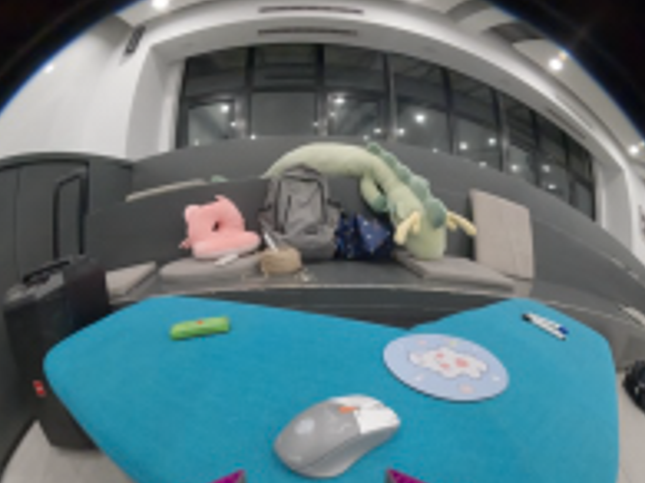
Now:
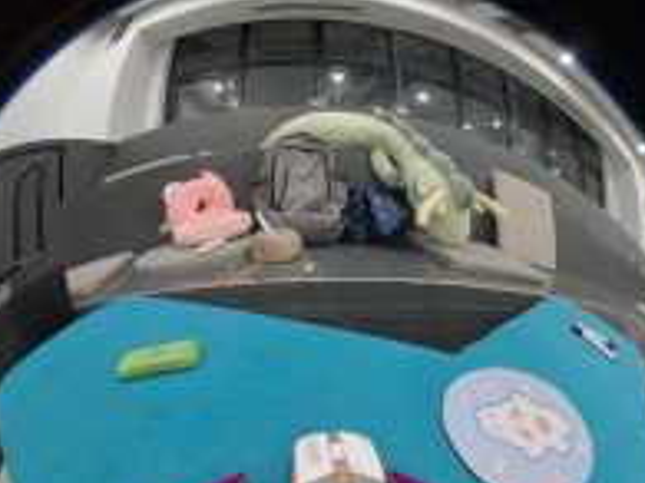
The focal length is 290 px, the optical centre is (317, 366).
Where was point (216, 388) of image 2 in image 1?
[241, 341]
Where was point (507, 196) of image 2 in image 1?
[484, 214]
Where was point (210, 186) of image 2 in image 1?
[223, 210]
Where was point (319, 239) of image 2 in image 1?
[315, 257]
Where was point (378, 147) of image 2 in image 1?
[367, 175]
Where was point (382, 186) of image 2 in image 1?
[369, 210]
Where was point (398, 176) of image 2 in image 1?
[383, 201]
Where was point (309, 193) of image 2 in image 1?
[307, 218]
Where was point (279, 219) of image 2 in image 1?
[282, 240]
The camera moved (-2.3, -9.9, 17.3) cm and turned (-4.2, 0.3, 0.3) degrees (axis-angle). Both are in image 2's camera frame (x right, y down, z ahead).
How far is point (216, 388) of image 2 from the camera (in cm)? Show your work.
Match in image 1: (241, 341)
Lens distortion: small
Without the rotation = (241, 341) rotated by (4.2, -0.3, -0.3) degrees = (238, 320)
Shift in y = 320 - 388 = -68 px
Pixels from centre = 320 - 366 = -46 px
Depth = (focal length * move down - pixels from centre * move ahead) / shift = (290 * (-9.9) - (-46) * 17.3) / (-68) = (-2871 - (-795.8)) / (-68) = -2075.2 / (-68) = 30.5 cm
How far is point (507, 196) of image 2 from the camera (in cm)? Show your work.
Match in image 1: (484, 214)
Lens distortion: too large to triangulate
Depth by eye ~ 96.4 cm
